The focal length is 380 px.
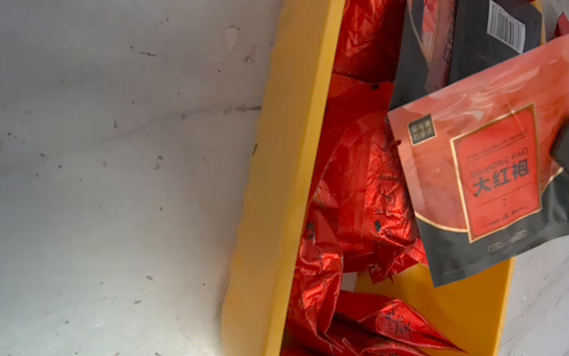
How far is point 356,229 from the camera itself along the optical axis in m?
0.17

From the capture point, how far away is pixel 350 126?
0.16 metres

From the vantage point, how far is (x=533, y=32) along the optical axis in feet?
0.66

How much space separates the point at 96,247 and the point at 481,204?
0.520 feet

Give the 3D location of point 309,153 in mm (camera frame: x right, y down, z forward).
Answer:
(9, -7, 127)

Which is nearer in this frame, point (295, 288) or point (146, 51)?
point (295, 288)

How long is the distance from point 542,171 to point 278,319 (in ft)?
0.42

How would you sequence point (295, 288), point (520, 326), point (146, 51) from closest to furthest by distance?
point (295, 288)
point (146, 51)
point (520, 326)

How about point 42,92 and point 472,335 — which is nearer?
point 42,92

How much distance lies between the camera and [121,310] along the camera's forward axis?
162mm

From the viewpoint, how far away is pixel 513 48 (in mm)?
191

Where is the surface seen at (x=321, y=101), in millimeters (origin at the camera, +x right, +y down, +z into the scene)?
(13, -24, 129)

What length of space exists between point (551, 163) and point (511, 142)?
2.5 centimetres

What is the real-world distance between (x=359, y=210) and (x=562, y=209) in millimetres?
97

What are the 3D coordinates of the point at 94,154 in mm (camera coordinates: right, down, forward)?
(-69, -7, 157)

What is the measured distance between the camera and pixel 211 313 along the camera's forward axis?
0.18m

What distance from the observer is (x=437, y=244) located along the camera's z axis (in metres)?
0.16

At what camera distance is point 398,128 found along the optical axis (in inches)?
5.86

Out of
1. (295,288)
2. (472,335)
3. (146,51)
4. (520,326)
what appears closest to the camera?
(295,288)

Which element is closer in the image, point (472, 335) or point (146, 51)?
point (146, 51)

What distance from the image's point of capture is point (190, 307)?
17.6cm

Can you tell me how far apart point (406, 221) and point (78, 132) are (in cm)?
13.8
